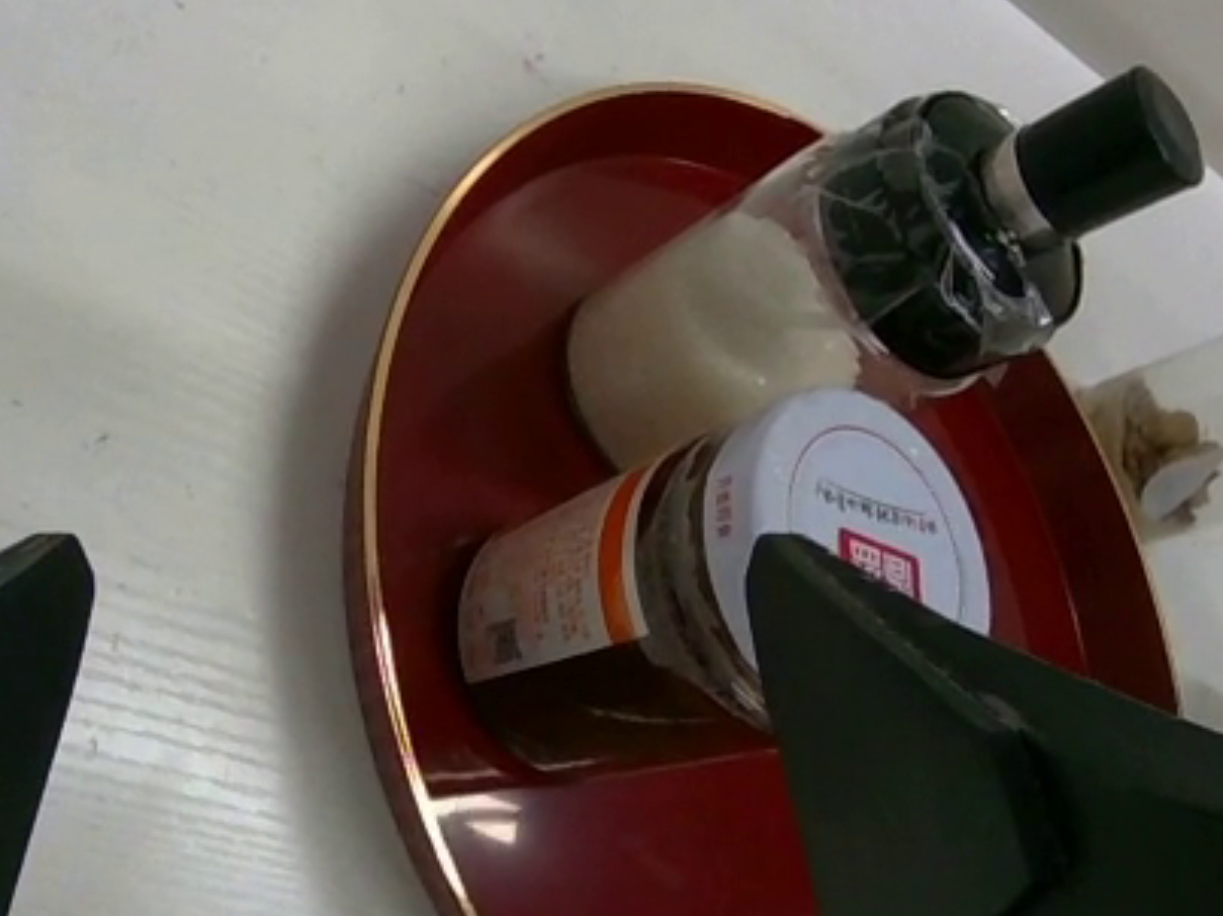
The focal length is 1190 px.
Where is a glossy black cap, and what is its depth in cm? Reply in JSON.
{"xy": [1112, 153], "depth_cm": 21.4}
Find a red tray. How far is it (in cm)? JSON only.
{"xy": [632, 911], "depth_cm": 26.7}
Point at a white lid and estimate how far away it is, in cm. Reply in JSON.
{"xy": [833, 471], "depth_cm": 20.5}
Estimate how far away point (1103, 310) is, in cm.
50.0
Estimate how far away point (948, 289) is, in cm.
22.6
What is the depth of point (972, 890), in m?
0.086
